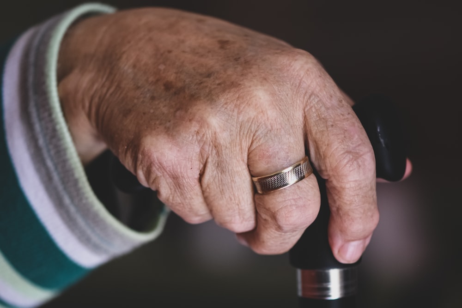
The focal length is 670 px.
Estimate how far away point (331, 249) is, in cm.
24.4
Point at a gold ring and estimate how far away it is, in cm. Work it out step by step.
Pixel: (283, 177)
Opposite edges: (256, 188), (311, 166)
Span in pixels = sqrt((311 - 256)^2 + (188 - 166)^2) = 59 px
Real span: about 2.0 cm
Distance from the camera = focal length * real span / span in pixels = 670 * 2.0 / 59 = 22.7 cm
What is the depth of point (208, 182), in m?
0.240
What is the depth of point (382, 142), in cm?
22.9
